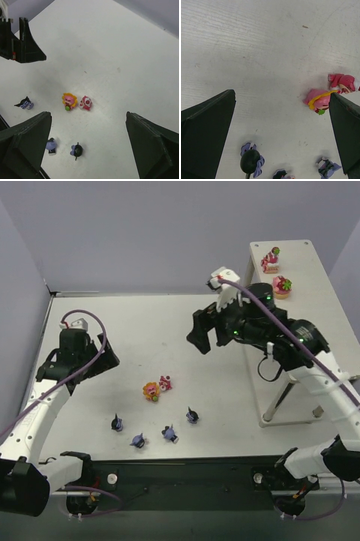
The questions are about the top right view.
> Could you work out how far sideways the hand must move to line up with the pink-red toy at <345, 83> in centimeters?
10.9 centimetres to the right
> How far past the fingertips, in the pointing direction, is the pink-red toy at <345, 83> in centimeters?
About 10.8 centimetres
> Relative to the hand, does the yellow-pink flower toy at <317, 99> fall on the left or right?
Right
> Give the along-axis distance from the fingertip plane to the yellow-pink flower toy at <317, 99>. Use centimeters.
About 7.6 centimetres
